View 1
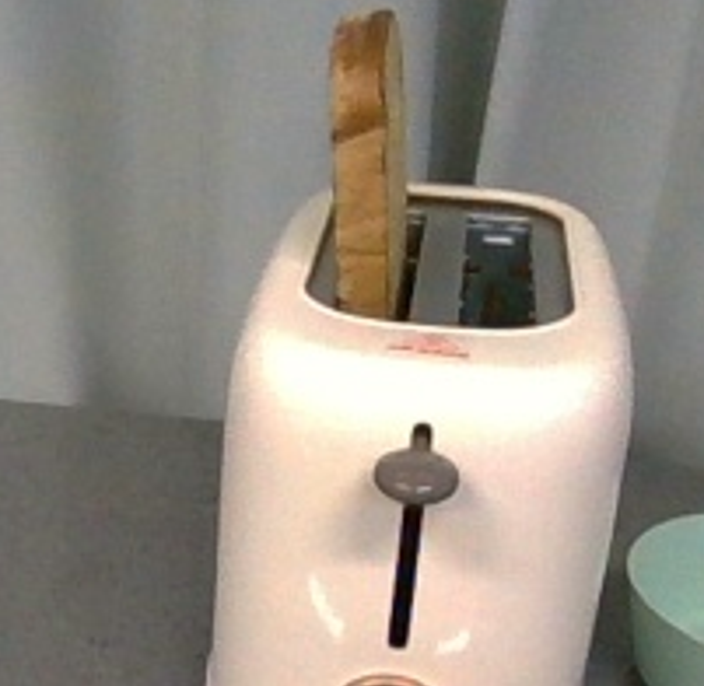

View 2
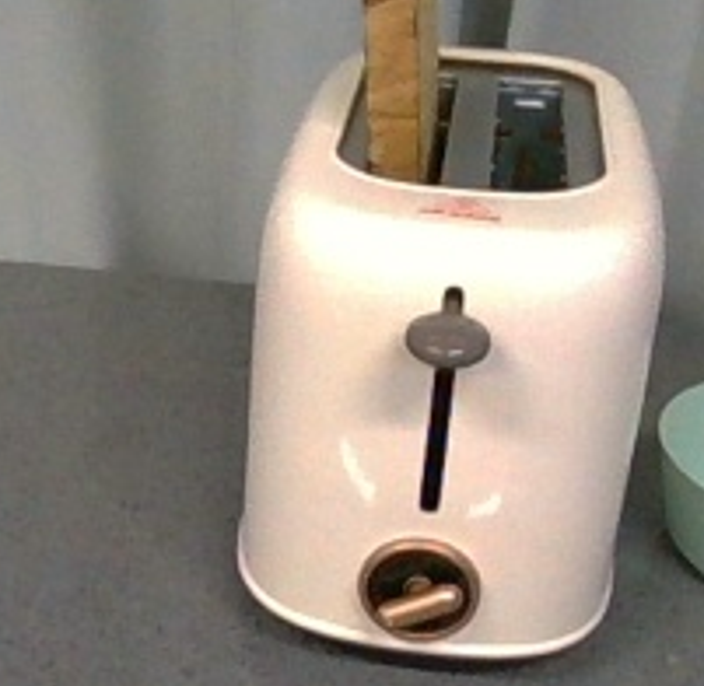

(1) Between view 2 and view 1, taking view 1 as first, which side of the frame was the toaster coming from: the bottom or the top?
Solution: the bottom
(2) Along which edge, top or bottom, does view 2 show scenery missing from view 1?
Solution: bottom
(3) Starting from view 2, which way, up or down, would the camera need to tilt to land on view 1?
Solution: up
